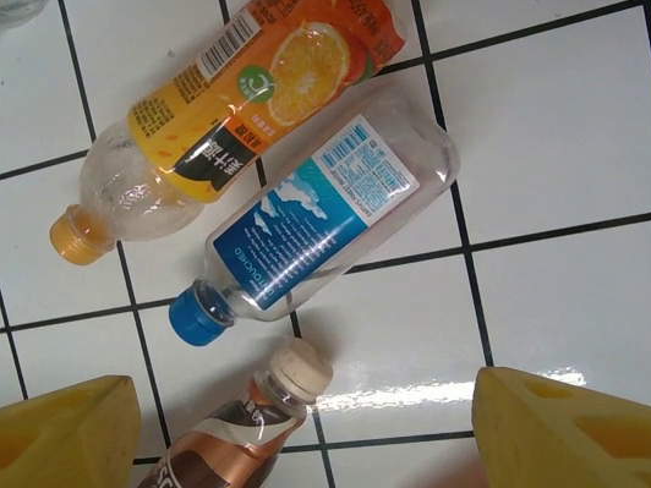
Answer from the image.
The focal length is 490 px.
1. wondering how long the blue-labelled bottle near (x=383, y=162) is
I need it in mm.
161
2. How far off is the blue-labelled bottle near (x=383, y=162) from the orange juice bottle near (x=318, y=31) (mm)?
60
3. For my lab report, what is the width of the blue-labelled bottle near (x=383, y=162) (mm)?
52
4. What's the z-distance of the orange juice bottle near (x=318, y=31) from the camera (mm)?
200
